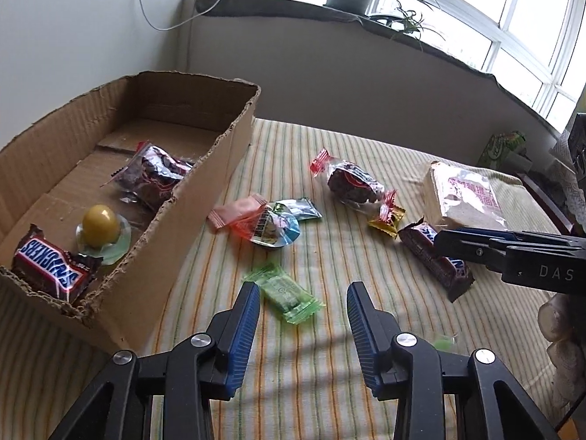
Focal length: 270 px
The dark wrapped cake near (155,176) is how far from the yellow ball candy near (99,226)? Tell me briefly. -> About 4.5 centimeters.
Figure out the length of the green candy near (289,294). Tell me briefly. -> Around 4.0 centimeters long.
